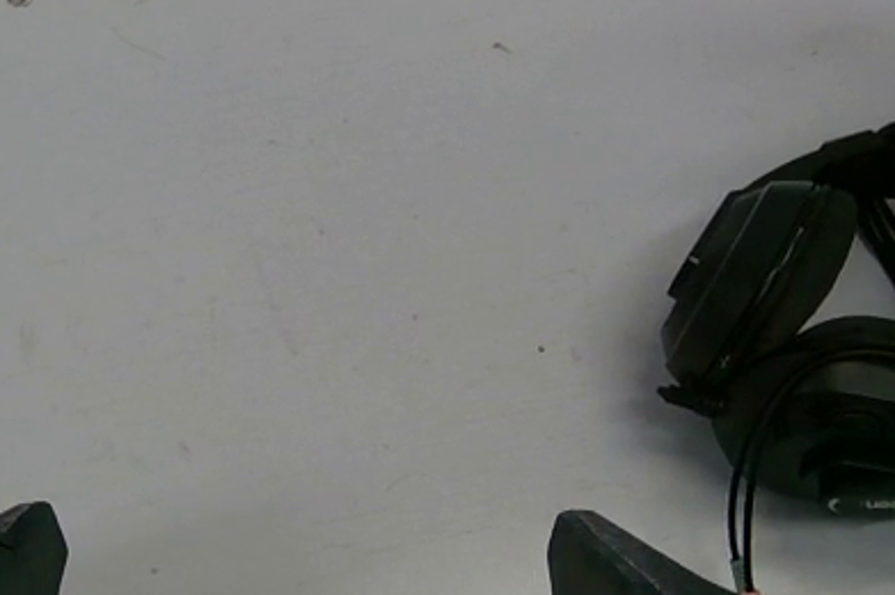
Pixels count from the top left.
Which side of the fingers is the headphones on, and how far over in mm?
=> right 179
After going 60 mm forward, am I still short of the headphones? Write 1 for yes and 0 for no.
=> 1
